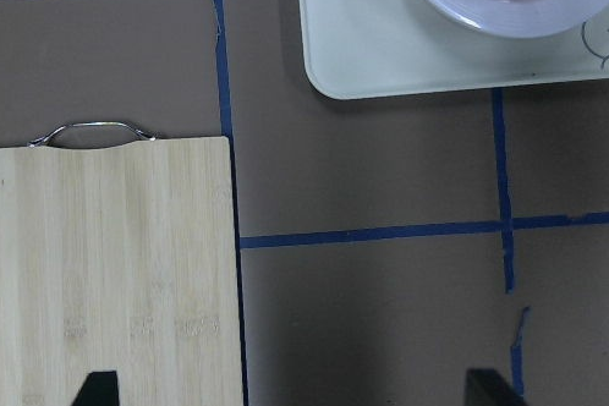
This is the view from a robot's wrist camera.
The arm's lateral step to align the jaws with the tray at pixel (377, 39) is 4.1 in right.
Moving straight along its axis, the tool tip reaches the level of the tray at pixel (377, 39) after 14.3 in.
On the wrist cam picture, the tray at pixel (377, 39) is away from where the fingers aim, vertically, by 5.7 in up.
